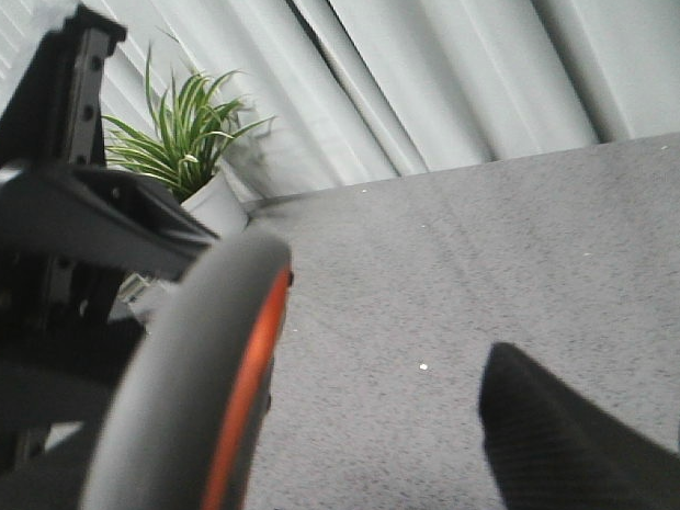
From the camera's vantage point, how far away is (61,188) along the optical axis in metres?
0.149

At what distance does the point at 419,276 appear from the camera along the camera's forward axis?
633mm

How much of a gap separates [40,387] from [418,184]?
72.6 cm

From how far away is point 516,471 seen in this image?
0.338 feet

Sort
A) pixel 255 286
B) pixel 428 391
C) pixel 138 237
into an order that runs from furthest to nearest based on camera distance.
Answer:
pixel 428 391
pixel 138 237
pixel 255 286

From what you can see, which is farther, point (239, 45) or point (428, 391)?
point (239, 45)

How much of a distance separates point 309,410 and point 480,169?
415 millimetres

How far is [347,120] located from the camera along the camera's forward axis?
87.1 centimetres

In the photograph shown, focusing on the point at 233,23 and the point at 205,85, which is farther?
the point at 205,85

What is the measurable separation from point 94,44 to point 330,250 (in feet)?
2.192

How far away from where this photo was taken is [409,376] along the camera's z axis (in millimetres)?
510

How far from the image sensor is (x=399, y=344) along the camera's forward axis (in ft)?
1.826

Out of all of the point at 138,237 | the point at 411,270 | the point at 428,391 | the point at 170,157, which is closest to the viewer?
the point at 138,237

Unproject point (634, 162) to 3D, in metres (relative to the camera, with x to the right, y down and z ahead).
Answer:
(0.311, -0.097, 0.569)

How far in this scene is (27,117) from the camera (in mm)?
161

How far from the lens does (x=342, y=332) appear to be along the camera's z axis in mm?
632

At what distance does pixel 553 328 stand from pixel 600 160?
0.827 feet

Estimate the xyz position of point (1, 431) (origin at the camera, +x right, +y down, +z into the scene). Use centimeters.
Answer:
(-10.3, 5.3, 16.6)

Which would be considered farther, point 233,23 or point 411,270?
point 233,23

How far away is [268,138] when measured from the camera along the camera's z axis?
1.025m

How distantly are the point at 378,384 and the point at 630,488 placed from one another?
47.1 centimetres

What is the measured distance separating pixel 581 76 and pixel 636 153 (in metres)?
0.109

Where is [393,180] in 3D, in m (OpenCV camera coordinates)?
(0.091, -0.128, 0.913)
